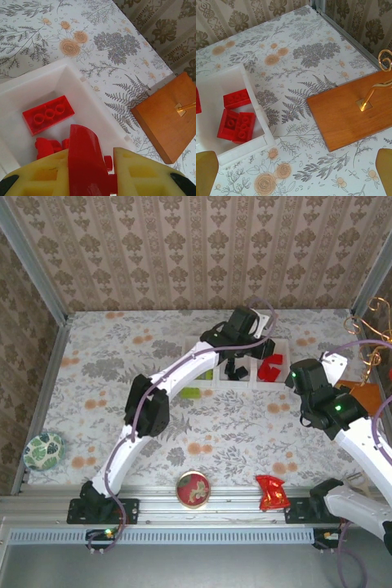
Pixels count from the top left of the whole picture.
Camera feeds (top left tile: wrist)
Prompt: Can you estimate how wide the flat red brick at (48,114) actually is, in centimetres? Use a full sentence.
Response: The width of the flat red brick at (48,114) is 3.2 centimetres.

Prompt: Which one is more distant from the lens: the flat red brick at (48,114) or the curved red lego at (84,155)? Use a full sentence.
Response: As for the flat red brick at (48,114) and the curved red lego at (84,155), the farther away is the flat red brick.

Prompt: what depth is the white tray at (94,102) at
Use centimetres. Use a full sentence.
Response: The camera is separated from the white tray at (94,102) by 19.2 centimetres.

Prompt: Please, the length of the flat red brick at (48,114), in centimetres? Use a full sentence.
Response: In the real world, the longest dimension of the flat red brick at (48,114) is about 6.4 centimetres.

